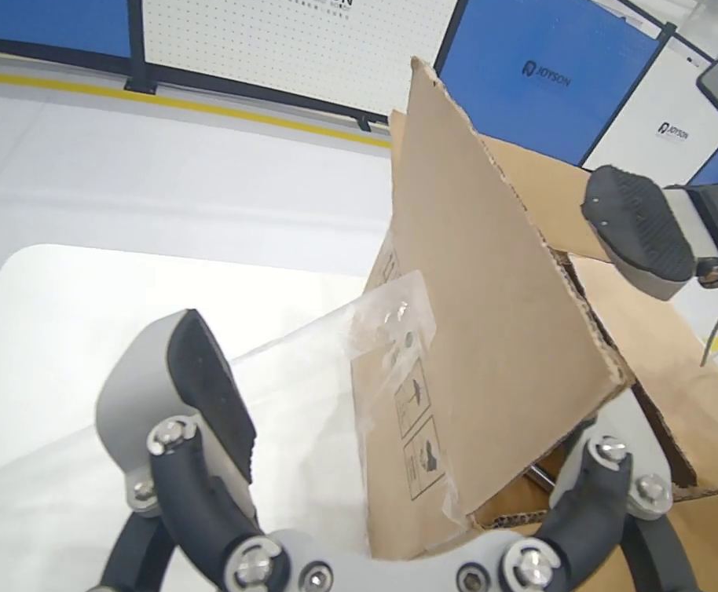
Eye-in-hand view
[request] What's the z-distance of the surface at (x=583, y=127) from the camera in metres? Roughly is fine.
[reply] It's roughly 2.6 meters from the lens.
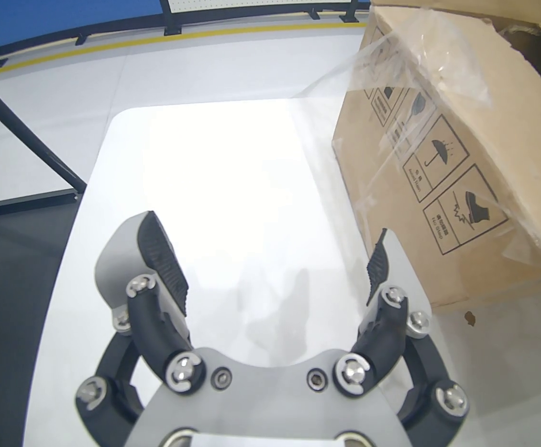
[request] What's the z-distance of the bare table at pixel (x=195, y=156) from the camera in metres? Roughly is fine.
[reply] It's roughly 0.3 meters from the lens.
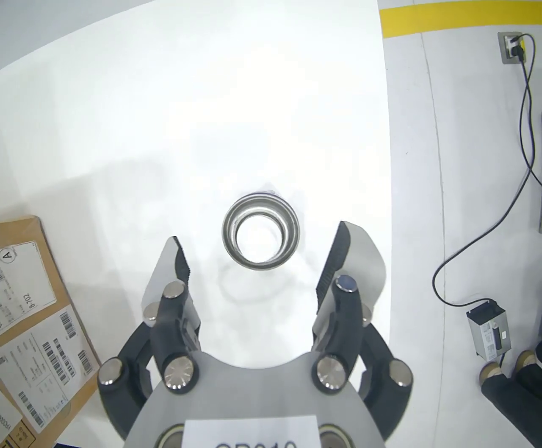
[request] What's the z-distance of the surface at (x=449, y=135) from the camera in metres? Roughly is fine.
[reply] It's roughly 0.7 meters from the lens.
